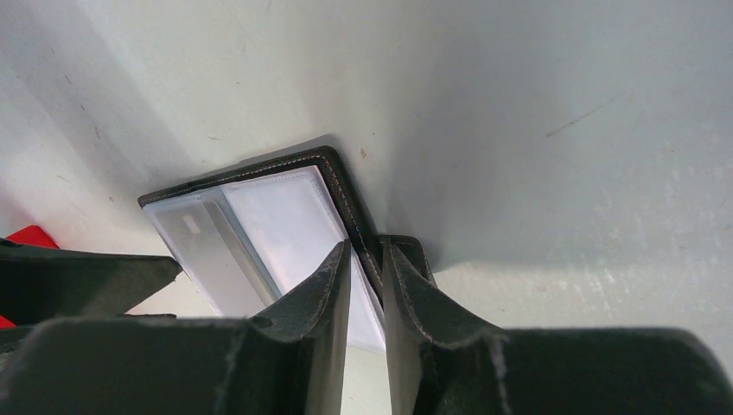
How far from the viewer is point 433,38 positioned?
10.1cm

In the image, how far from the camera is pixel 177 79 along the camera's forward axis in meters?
0.16

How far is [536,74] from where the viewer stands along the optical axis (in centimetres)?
9.4

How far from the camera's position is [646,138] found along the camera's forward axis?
90mm

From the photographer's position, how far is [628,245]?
0.347ft

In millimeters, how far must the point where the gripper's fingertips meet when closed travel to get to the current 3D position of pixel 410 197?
31

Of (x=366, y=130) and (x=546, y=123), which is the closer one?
(x=546, y=123)

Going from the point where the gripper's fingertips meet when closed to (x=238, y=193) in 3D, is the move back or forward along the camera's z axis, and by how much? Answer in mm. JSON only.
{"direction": "forward", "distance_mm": 23}

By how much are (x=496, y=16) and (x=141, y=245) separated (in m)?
0.28

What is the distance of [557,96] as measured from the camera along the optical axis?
0.09 meters

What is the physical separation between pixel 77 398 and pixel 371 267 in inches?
4.93

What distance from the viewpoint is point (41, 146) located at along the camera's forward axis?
26.4cm

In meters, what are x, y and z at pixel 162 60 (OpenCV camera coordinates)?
(-0.088, -0.063, 0.156)

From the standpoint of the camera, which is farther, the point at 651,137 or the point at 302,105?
the point at 302,105

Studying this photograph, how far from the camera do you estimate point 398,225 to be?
0.470ft

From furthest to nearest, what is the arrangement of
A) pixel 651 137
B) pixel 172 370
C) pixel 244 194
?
1. pixel 244 194
2. pixel 651 137
3. pixel 172 370

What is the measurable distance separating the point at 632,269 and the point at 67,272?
0.26m

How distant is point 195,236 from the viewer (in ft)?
0.67

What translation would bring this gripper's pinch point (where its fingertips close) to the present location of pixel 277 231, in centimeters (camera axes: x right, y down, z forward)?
(-4.1, -0.6, 2.3)

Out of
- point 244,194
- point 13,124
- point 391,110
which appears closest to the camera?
point 391,110

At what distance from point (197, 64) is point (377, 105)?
0.264 ft

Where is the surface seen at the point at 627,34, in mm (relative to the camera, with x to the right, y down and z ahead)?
(57, -38, 81)

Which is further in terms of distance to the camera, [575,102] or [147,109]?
[147,109]

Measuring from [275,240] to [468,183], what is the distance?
0.322 feet

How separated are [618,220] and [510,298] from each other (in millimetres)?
48

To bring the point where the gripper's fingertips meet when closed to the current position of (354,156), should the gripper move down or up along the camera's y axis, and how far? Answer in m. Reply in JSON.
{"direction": "up", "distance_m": 0.035}

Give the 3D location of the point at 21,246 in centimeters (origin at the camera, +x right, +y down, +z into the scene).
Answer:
(-18.5, 2.1, 19.6)
